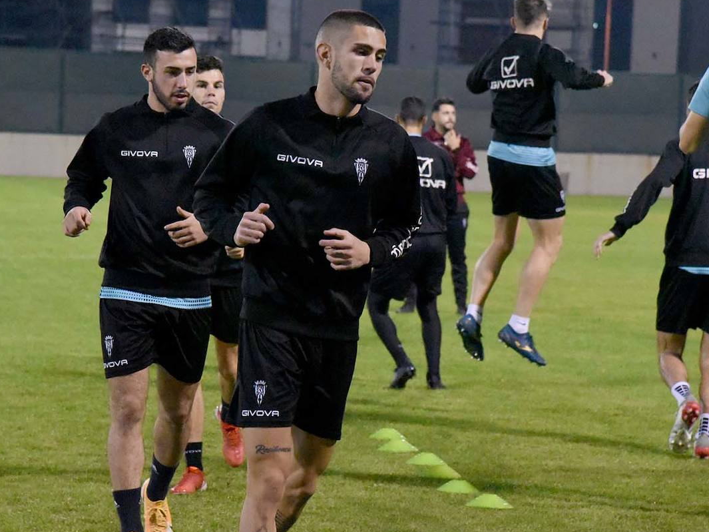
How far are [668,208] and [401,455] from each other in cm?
5264

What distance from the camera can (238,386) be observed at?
1089 cm

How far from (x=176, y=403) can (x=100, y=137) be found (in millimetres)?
1312

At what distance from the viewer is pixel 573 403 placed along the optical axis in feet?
72.7

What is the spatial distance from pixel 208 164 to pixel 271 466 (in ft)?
5.97

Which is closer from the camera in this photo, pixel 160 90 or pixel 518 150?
pixel 160 90

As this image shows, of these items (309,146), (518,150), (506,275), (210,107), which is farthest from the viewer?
(506,275)

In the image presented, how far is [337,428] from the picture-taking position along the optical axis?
36.5ft

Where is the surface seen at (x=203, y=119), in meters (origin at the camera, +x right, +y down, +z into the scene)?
(-0.72, -0.70, 13.62)

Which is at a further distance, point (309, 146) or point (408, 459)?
point (408, 459)

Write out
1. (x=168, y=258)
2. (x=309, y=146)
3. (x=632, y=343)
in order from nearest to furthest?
(x=309, y=146), (x=168, y=258), (x=632, y=343)

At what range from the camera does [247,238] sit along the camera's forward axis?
10.4 metres

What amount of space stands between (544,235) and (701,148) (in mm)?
2695

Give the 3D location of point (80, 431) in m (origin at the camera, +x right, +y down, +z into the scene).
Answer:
(-1.82, 1.10, 18.91)

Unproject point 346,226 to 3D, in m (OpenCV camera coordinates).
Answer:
(-0.03, -0.15, 10.80)

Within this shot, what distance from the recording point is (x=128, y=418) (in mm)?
12812

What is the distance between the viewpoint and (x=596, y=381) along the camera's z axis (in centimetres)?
2423

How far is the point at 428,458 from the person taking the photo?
57.9 ft

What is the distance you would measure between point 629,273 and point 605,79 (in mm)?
23110

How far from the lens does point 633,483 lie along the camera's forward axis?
16.8 meters

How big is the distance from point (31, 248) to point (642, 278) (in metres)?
9.02

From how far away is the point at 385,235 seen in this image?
36.0 feet
